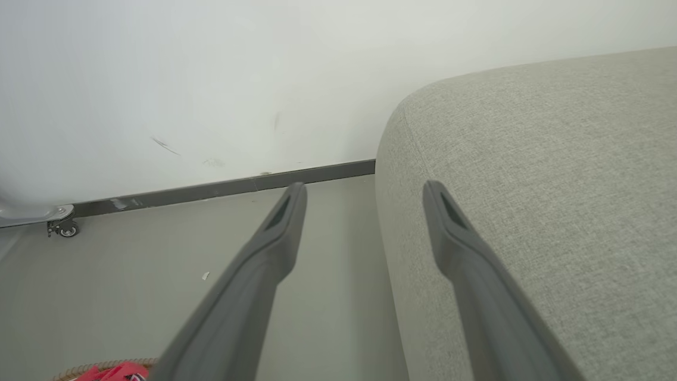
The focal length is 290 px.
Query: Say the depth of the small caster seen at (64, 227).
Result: The small caster seen at (64, 227) sits about 28.6 in away.
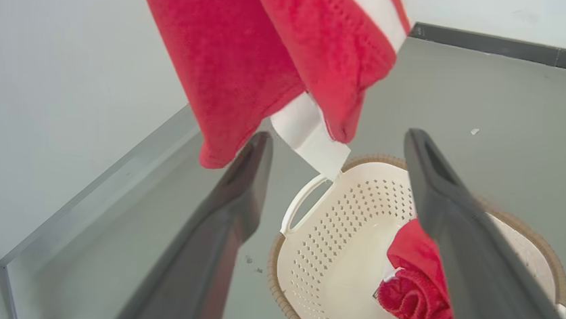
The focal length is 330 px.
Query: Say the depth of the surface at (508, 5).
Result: The surface at (508, 5) sits about 22.8 in away.
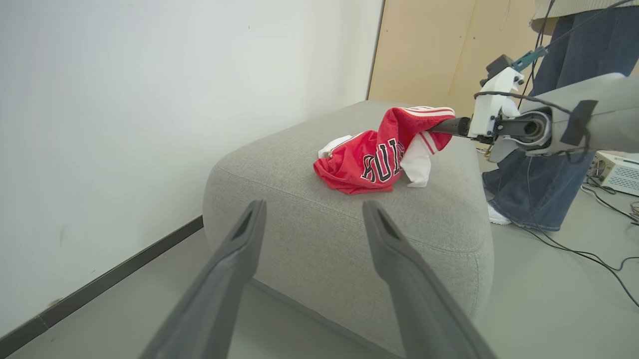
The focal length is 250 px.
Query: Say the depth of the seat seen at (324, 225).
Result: The seat seen at (324, 225) sits about 14.9 in away.
